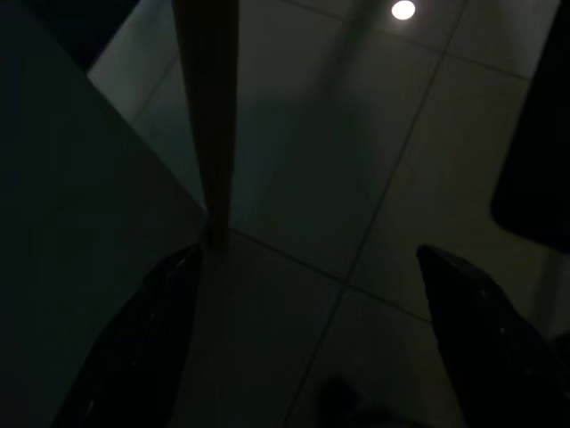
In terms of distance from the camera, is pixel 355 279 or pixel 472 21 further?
pixel 472 21

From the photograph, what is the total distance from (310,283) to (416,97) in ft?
1.598

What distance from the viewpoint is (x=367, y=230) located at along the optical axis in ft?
2.315

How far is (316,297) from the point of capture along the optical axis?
0.667 m

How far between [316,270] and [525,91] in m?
0.643

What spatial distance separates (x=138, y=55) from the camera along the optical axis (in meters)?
0.868

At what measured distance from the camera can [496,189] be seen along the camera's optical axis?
28.76 inches

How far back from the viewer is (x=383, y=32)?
2.825ft

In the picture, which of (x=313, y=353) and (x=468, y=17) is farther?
(x=468, y=17)

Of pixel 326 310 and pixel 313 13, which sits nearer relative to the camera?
pixel 326 310

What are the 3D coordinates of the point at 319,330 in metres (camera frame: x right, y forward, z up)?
(0.063, 0.648, -0.210)

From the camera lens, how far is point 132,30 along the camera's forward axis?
892mm

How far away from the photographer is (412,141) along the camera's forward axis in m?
0.771

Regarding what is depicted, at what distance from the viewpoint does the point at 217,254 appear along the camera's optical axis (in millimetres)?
699

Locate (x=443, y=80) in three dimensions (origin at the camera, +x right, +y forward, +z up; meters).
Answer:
(0.367, 0.818, 0.311)

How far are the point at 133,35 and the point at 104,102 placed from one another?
65.2 centimetres

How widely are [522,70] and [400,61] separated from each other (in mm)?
285

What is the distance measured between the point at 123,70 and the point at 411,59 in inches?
27.23

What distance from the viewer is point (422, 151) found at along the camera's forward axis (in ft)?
2.504

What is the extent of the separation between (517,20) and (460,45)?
16.3cm

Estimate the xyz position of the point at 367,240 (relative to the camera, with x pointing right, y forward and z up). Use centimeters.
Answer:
(16.2, 70.0, -5.0)
